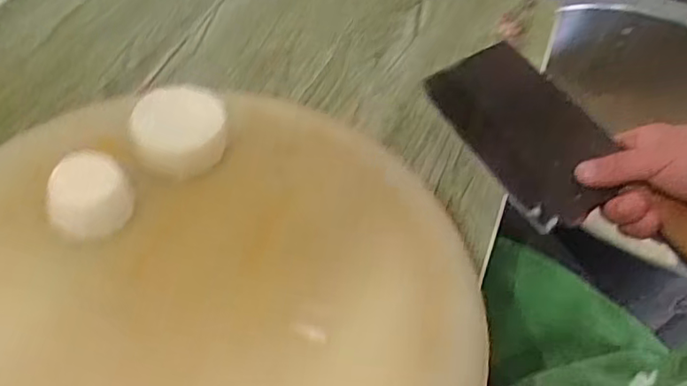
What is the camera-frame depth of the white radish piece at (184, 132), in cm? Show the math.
Edges: (128, 130), (227, 130)
Physical size across the view ~ 7.9 cm
Apparent size = 227 - 128 = 99 px
Focal length ~ 610 px
Distance from the camera = focal length * physical size / apparent size = 610 * 7.9 / 99 = 48.7 cm
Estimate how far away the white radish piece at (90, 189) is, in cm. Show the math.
Edges: (90, 149), (90, 239)
Physical size across the view ~ 6.6 cm
Apparent size = 239 - 149 = 90 px
Distance from the camera = focal length * physical size / apparent size = 610 * 6.6 / 90 = 44.7 cm
